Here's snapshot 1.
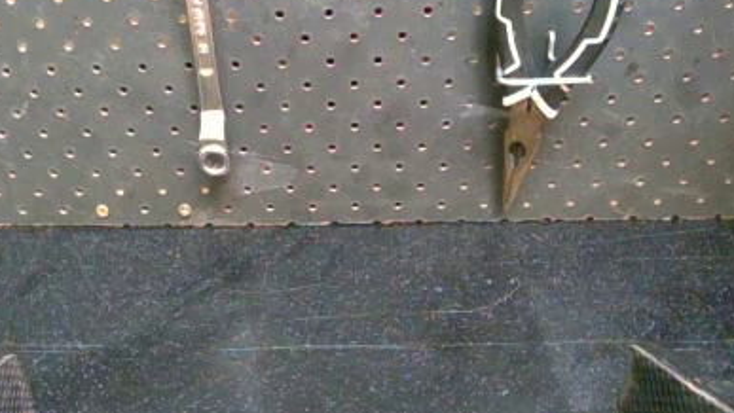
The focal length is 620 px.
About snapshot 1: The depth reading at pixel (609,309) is 32.7 centimeters.
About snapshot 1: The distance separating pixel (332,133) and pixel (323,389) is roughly 14.1 centimeters.
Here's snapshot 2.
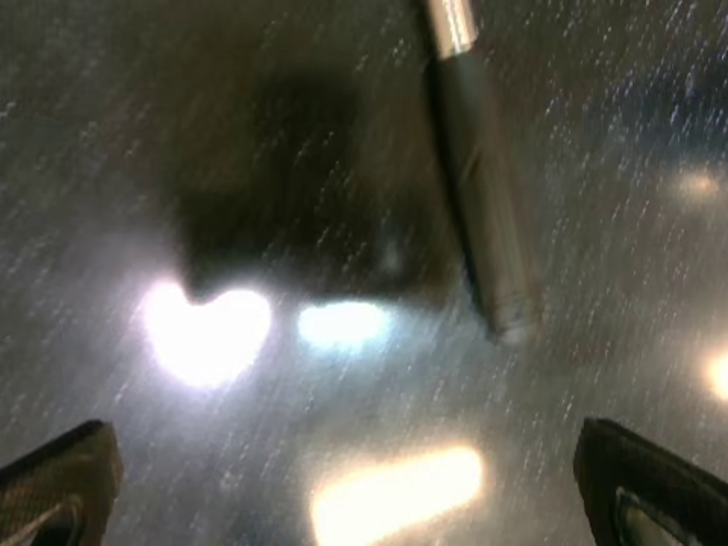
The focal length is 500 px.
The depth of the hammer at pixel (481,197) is 13.4 centimeters.
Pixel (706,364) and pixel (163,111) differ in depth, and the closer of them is pixel (163,111).
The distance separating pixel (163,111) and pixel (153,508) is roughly 12.6 centimeters.
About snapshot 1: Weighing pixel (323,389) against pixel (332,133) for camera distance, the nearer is pixel (323,389).
